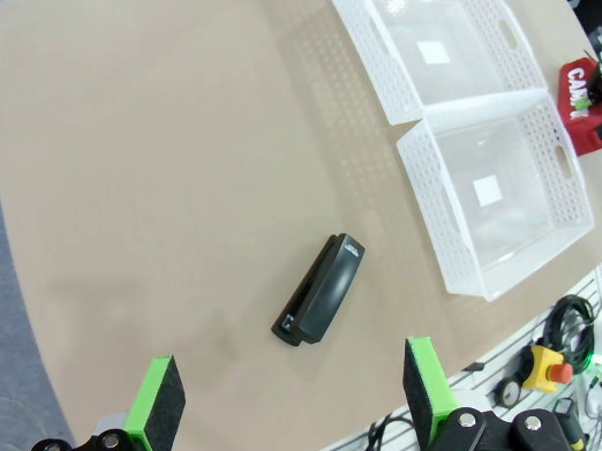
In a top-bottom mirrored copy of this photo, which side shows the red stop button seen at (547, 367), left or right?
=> Right.
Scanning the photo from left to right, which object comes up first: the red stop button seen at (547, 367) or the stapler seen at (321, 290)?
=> The stapler.
